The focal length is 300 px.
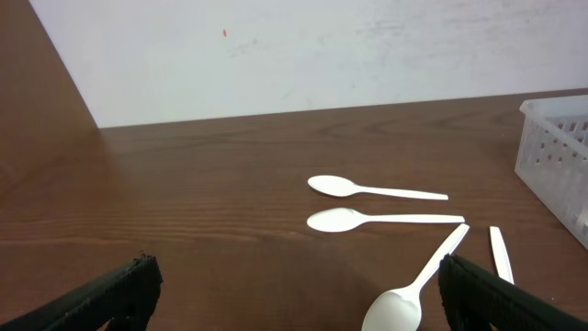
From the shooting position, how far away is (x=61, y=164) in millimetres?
551

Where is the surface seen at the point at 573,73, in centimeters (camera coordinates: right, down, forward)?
(48.8, -16.3, 52.0)

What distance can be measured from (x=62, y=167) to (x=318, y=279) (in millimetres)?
527

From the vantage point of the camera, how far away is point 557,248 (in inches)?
10.90

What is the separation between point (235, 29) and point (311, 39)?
0.136 m

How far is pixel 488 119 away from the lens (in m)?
0.493

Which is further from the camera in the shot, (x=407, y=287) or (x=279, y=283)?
(x=279, y=283)

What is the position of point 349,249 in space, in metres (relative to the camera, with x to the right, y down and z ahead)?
(0.055, 0.085, 0.306)

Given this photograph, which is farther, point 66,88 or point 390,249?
point 66,88

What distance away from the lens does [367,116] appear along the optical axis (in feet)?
1.820

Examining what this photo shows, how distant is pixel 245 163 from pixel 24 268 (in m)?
0.295

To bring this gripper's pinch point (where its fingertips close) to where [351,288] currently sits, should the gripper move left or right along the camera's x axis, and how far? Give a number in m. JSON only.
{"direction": "right", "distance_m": 0.051}

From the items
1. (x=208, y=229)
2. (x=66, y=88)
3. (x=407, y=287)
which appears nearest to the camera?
(x=407, y=287)

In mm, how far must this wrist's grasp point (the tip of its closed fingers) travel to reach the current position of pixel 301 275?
205

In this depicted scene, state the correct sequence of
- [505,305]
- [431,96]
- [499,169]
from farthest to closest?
1. [431,96]
2. [499,169]
3. [505,305]

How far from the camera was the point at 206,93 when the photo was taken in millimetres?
602

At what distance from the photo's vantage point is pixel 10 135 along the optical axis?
50.1 centimetres

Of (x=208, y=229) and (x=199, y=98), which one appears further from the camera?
(x=199, y=98)

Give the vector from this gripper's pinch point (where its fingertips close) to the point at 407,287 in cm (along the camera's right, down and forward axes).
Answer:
(9.9, 7.3, 16.6)

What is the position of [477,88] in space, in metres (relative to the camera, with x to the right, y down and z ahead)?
(0.335, -0.143, 0.548)

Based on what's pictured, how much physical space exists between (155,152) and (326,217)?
36.3cm

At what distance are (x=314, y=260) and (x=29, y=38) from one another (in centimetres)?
64.4

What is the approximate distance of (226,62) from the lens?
56.2 centimetres

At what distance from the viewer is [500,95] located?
55.2 centimetres

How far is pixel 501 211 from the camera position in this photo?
32.2cm

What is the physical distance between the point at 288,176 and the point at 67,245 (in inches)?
11.45

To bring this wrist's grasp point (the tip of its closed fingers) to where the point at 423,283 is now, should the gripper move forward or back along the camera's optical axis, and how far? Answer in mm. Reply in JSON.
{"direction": "forward", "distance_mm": 169}
